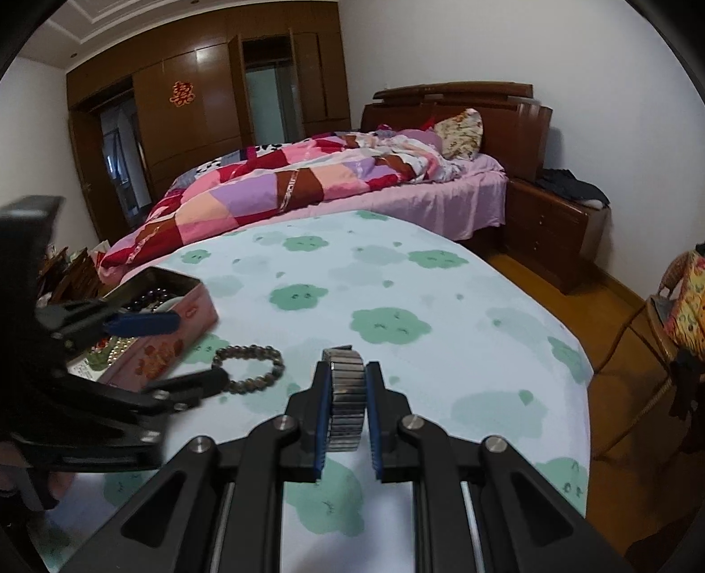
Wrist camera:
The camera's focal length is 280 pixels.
camera range to the surface at (256,493):
46 mm
camera range to the surface at (453,246):
338 mm
camera range to the surface at (200,181):
1044 mm
camera range to the surface at (493,425):
142 mm
camera range to the surface at (340,78):
2807 mm
camera range to the surface at (433,130):
1561 mm
the surface at (509,255) distance to camera:
1421 mm
